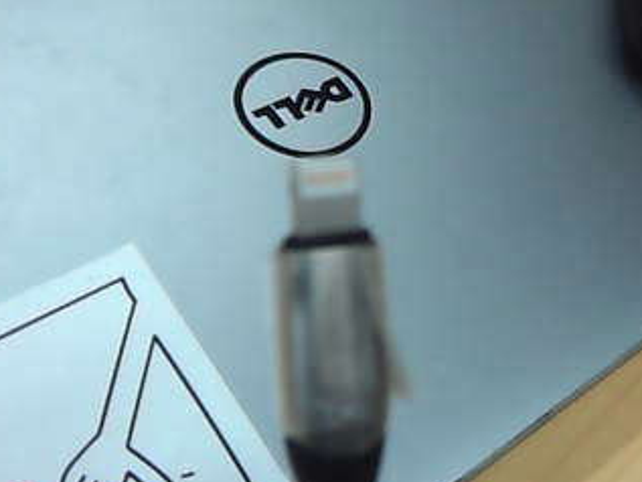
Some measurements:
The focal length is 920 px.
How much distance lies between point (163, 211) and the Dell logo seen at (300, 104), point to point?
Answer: Close to 5 cm.
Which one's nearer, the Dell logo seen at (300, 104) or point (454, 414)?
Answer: It looks like point (454, 414) is nearer.
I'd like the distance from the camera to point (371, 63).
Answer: 28 cm or so.
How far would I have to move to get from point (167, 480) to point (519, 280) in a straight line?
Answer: My estimate is 10 cm.
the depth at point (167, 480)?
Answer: About 21 cm.
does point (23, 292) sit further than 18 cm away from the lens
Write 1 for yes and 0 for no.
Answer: 1
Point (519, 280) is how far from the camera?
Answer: Maybe 25 cm.
